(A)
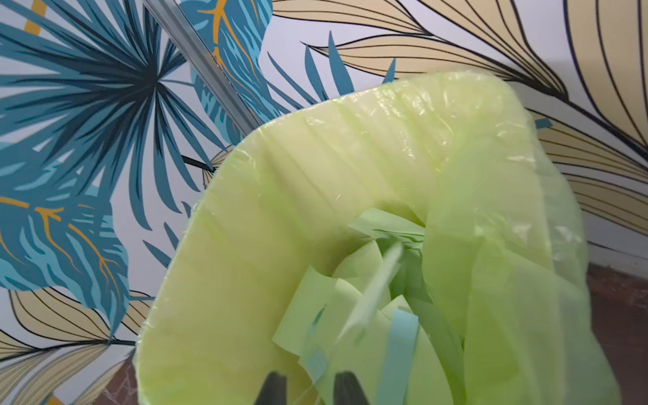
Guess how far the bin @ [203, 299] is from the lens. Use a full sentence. From where the picture was taken, the bin @ [203, 299] is about 22.2 cm away.
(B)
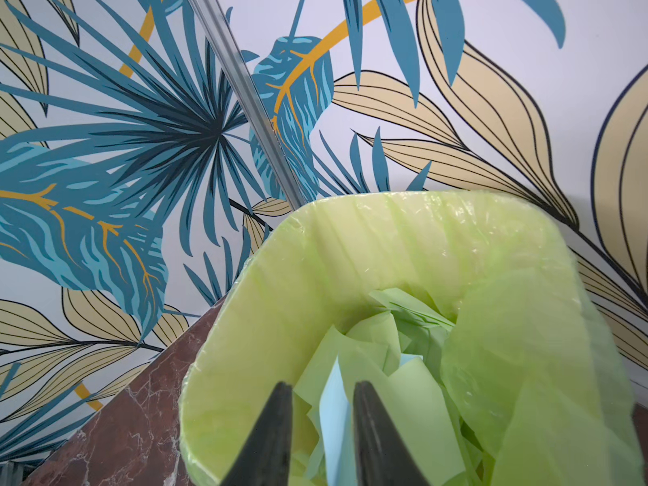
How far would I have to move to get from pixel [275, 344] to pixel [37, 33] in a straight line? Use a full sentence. The vector from pixel [275, 344] to pixel [37, 33] has a length of 49.0 cm.
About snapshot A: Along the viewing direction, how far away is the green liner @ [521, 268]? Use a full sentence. The green liner @ [521, 268] sits 11.8 cm from the camera.
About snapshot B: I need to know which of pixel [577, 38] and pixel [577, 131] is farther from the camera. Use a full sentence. Of pixel [577, 38] and pixel [577, 131], the more remote from the camera is pixel [577, 131].
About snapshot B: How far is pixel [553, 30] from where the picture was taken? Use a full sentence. The camera sees pixel [553, 30] at a depth of 19.3 cm.
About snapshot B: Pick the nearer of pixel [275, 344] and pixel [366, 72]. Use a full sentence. Out of pixel [275, 344] and pixel [366, 72], closest to the camera is pixel [275, 344].
